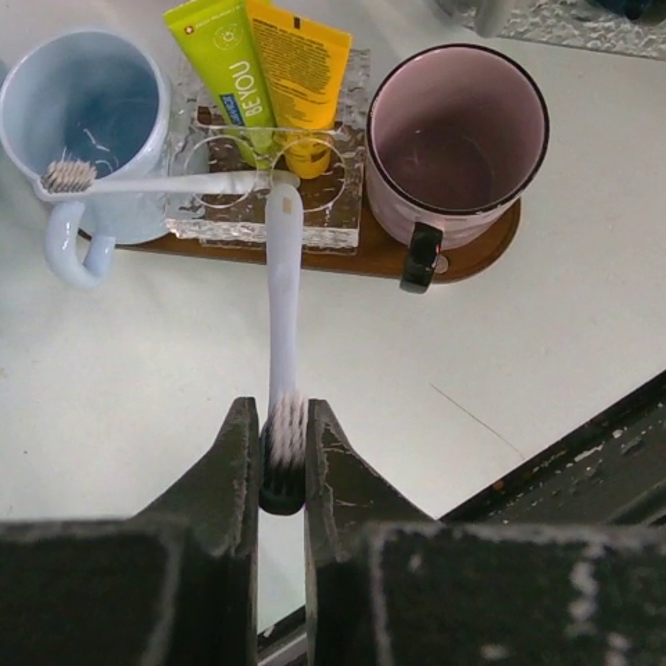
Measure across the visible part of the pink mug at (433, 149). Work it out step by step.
Physical span ~ 8.8 cm
Endpoints: (376, 92), (500, 216)
Apparent span = sqrt((500 - 376)**2 + (216 - 92)**2) = 175 px
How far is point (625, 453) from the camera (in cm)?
37.4
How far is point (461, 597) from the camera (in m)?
0.031
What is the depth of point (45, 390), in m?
0.408
